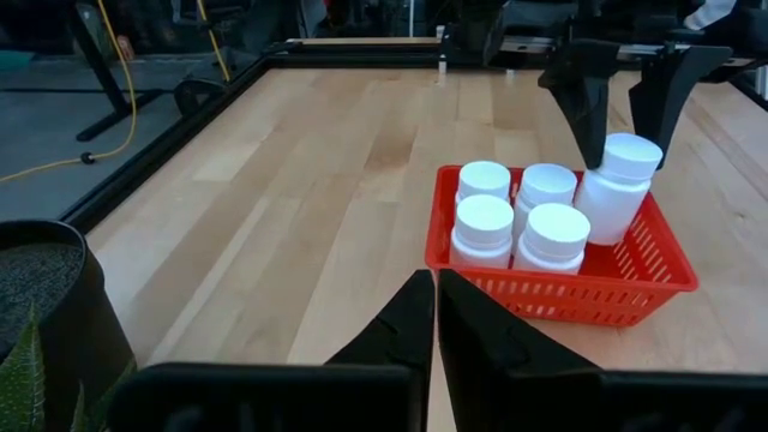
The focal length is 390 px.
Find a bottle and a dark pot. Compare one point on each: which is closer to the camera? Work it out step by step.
Bottle: at (615, 186), depth ≈ 24.2 cm
Dark pot: at (87, 348), depth ≈ 19.6 cm
Comparison: 19.6 < 24.2
Closer: dark pot
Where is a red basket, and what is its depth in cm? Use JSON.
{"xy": [636, 271], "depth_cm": 25.2}
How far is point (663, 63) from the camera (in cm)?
25.2
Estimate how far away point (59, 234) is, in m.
0.215
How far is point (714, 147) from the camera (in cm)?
40.5
